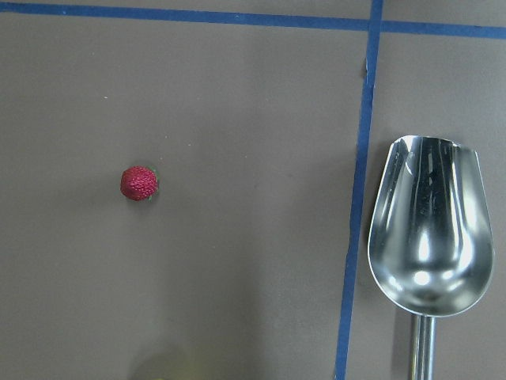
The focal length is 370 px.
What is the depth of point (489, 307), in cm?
32.7
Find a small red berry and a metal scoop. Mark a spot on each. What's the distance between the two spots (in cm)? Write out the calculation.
Small red berry: pixel (139, 181), depth ≈ 32.3 cm
Metal scoop: pixel (431, 251), depth ≈ 30.5 cm
Offset across the image ≈ 25.6 cm
Depth offset = 32.3 − 30.5 = 1.8 cm
Distance = √(offset across the image² + depth offset²) = √(25.6² + 1.8²) = 25.7 cm
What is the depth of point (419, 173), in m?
0.313
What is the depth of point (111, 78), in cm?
34.1
